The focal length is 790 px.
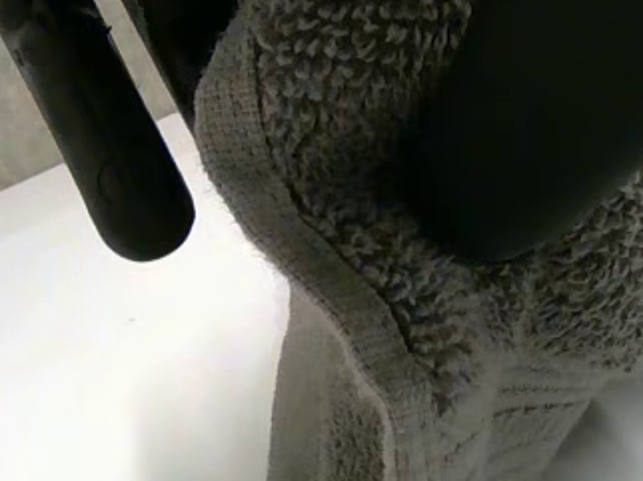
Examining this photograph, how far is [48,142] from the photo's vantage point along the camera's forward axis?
0.663 m

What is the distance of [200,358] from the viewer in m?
0.284

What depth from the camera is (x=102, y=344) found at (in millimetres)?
322

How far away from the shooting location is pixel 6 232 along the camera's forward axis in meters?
0.537

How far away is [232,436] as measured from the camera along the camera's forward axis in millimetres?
238

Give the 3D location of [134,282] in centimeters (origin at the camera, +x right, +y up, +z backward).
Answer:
(-8.6, -1.9, -37.0)

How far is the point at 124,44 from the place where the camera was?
0.652 m

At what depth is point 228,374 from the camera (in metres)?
0.268

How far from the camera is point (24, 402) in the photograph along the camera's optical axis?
0.995ft

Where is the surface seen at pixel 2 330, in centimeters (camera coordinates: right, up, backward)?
(-14.9, -4.2, -37.8)

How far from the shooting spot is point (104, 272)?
396 millimetres

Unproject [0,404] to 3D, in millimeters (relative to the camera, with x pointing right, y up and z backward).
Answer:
(-123, -63, -310)
